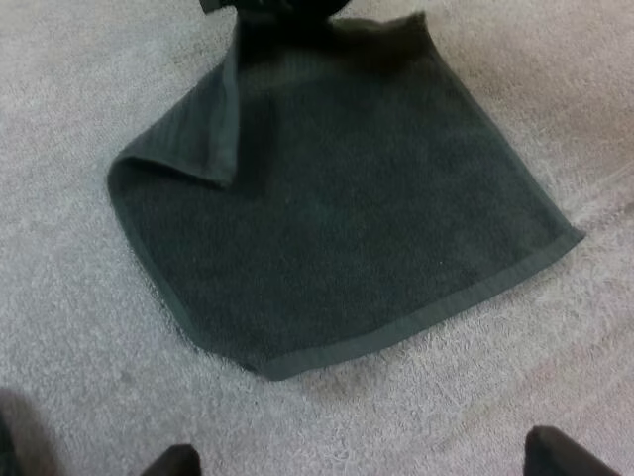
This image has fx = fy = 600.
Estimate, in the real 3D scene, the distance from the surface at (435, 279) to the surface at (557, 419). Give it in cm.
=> approx. 11.9 centimeters
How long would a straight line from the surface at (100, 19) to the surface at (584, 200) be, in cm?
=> approx. 37.6 centimeters
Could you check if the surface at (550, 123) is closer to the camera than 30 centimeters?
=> no
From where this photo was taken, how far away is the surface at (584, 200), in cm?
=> approx. 44.8 centimeters
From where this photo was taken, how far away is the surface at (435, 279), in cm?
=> approx. 42.4 centimeters
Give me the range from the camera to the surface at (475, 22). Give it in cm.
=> approx. 48.7 centimeters
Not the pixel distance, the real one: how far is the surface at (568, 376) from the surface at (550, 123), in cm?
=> approx. 19.1 centimeters
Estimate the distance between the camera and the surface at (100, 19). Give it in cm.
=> approx. 43.8 centimeters
